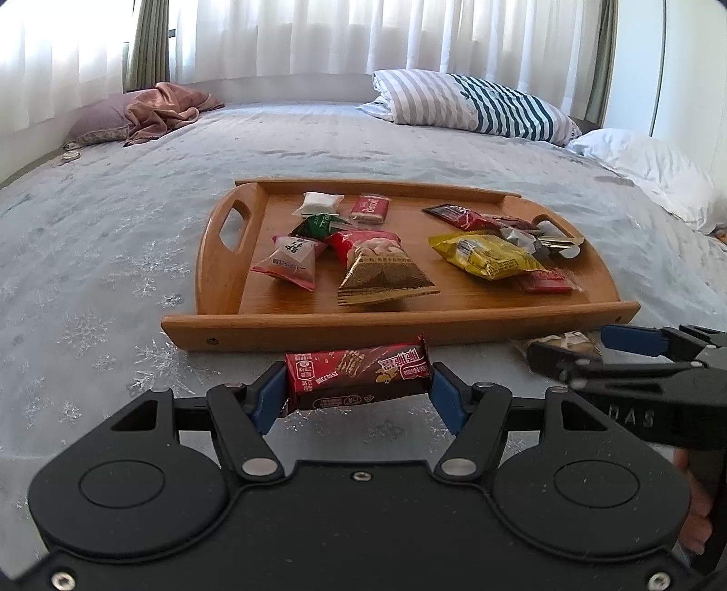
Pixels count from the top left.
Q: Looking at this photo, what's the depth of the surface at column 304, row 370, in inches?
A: 5.6 in.
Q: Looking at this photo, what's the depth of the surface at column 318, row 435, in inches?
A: 6.2 in.
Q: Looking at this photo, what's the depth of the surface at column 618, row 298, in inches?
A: 9.4 in.
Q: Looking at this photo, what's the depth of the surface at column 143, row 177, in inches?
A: 17.9 in.
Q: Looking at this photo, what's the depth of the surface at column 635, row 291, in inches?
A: 11.1 in.
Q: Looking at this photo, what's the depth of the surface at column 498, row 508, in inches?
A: 1.8 in.
